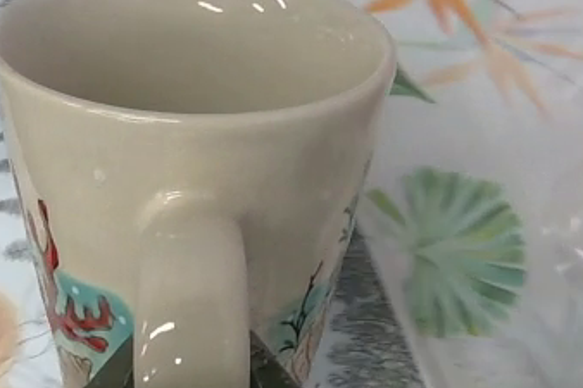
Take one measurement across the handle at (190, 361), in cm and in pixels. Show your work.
Physical size ≈ 1.8 cm
Edges: (135, 361), (249, 361)
Size in pixels = 249 - 135 = 114 px
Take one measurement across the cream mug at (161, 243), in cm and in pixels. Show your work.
Physical size ≈ 7.5 cm
Edges: (37, 268), (353, 205)
Size in pixels = √((353 - 37)² + (268 - 205)²) = 322 px
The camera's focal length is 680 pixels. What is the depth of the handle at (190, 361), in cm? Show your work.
Distance = focal length × physical size / size in pixels = 680 × 1.8 / 114 = 10.7 cm
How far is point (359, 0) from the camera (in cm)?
29.8
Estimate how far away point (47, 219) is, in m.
0.145
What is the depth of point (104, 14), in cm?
18.2
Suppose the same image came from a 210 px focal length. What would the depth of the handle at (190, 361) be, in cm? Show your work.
Distance = focal length × physical size / size in pixels = 210 × 1.8 / 114 = 3.3 cm
